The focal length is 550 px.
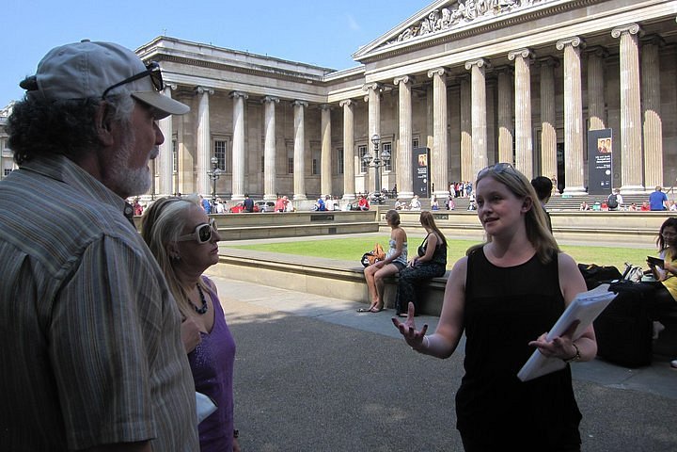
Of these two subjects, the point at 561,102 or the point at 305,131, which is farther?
the point at 305,131

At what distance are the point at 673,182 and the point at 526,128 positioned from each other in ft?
32.2

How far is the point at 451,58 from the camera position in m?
41.0

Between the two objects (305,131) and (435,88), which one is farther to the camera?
(305,131)

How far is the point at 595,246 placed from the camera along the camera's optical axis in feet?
57.9

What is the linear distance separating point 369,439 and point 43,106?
359 centimetres

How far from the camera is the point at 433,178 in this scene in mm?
44625

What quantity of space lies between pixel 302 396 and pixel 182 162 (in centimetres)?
4667

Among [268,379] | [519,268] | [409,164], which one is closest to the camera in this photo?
[519,268]

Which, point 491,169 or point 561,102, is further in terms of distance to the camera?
point 561,102

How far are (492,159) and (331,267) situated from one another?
35678mm

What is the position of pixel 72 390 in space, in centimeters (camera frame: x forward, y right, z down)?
(122, -59, 37)

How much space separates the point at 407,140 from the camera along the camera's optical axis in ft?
146

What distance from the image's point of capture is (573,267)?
2.72 metres

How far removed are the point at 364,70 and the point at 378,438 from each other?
4824cm

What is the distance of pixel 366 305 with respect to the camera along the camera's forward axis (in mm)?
9875

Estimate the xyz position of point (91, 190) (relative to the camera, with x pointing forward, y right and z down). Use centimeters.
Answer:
(148, -67, -10)

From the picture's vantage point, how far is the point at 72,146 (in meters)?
1.54

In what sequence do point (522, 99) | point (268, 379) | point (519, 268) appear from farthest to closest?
point (522, 99) > point (268, 379) > point (519, 268)

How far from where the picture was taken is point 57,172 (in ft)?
4.77

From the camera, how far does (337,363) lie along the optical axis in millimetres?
6410

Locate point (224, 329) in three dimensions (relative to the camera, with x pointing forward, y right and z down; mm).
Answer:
(2896, -604, 545)

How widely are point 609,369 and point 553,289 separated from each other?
161 inches
